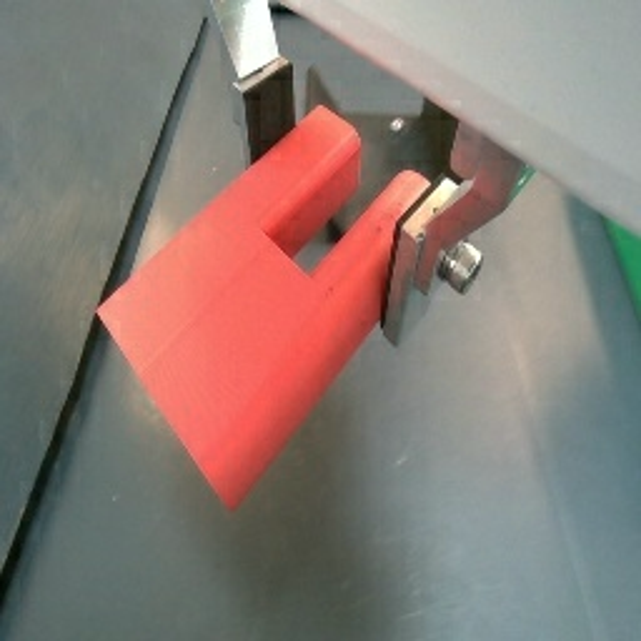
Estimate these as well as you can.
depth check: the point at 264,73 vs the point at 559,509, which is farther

the point at 559,509

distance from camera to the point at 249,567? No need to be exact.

roughly 173 millimeters

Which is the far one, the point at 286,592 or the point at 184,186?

the point at 184,186

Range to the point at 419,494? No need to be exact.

roughly 189 millimeters

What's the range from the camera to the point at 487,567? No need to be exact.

roughly 174 millimeters

